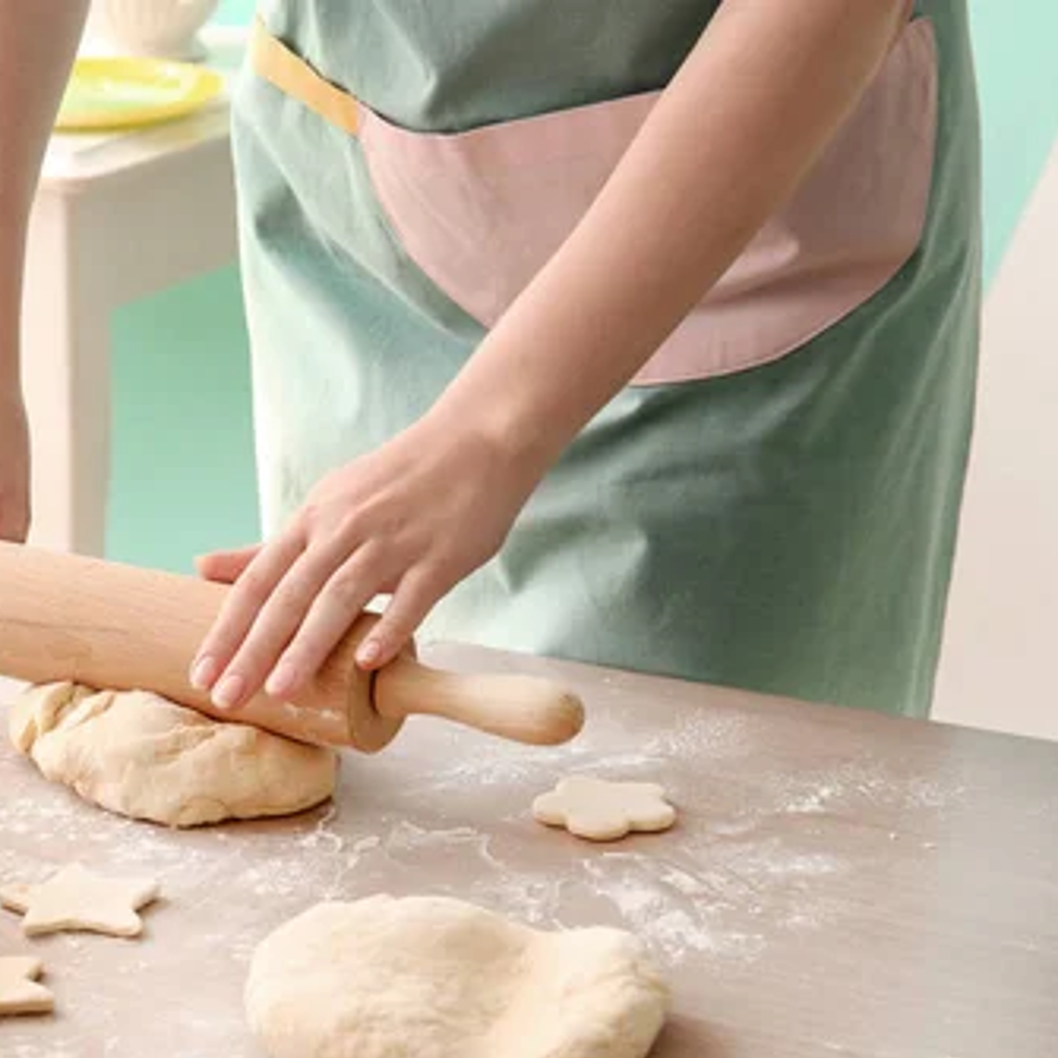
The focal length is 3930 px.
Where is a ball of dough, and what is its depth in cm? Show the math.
Location: (453, 1005)
Opposite edges: (247, 986), (661, 1021)
Apparent size = √((661 - 247)² + (1021 - 986)²) = 415 px
True size ≈ 16.5 cm
Depth = focal length · true size / apparent size = 3930 · 16.5 / 415 = 156.3 cm
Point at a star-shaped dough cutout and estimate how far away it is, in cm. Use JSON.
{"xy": [80, 904], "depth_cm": 167.6}
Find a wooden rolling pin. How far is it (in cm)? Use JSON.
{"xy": [165, 639], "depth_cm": 181.0}
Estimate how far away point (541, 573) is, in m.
2.091
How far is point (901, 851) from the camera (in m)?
1.747
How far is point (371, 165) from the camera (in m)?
2.073
